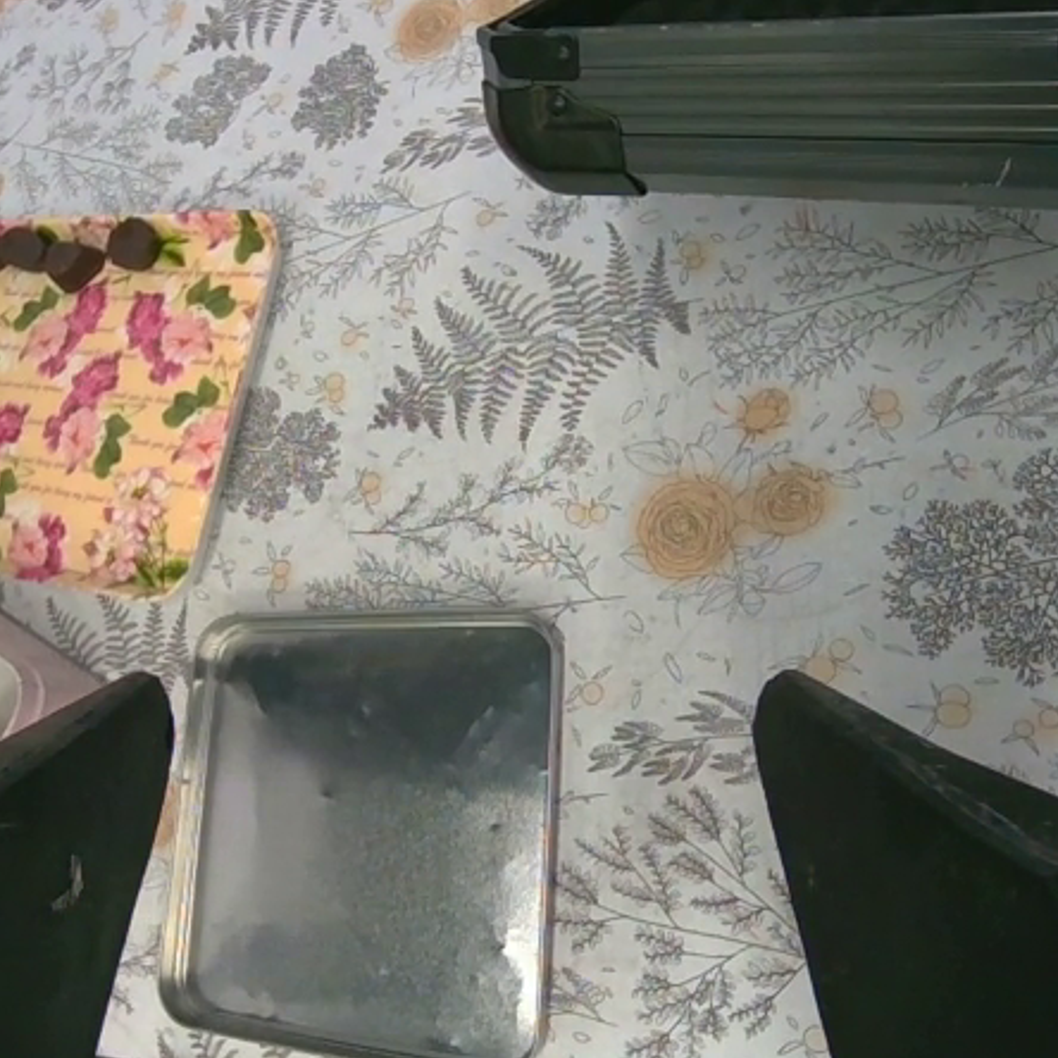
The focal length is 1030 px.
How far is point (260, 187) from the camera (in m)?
0.56
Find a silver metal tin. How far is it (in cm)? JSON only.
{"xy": [356, 937], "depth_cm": 43.9}
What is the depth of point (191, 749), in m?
0.50
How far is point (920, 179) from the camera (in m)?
0.25
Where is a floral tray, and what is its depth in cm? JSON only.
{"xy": [39, 475], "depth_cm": 58.1}
